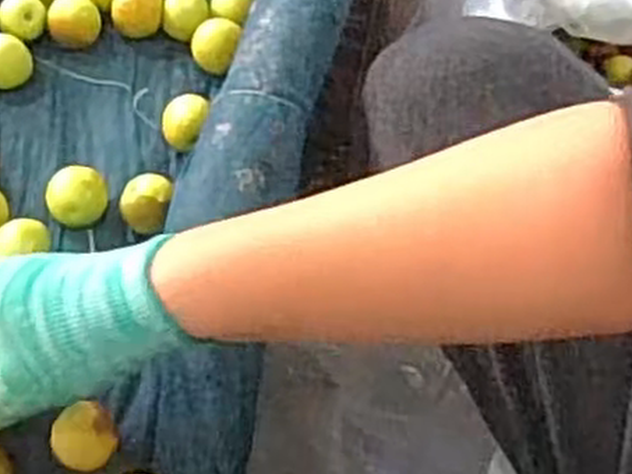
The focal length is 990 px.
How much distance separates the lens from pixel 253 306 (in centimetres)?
40.8

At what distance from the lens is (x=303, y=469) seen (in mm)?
787

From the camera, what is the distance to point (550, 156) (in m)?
0.39

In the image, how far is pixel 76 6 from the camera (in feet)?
2.03

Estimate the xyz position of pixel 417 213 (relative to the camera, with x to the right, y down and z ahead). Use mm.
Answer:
(38, -10, 394)

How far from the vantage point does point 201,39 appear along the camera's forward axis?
2.009 ft

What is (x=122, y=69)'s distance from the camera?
0.62 meters

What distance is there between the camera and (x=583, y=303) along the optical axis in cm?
40.1

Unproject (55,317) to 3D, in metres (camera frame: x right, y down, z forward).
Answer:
(-0.108, 0.033, 0.404)

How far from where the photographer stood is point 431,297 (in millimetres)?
408

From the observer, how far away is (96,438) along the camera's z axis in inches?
19.05

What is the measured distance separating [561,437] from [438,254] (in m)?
0.20

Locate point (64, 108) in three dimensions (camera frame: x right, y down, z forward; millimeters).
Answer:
(-160, -81, 607)
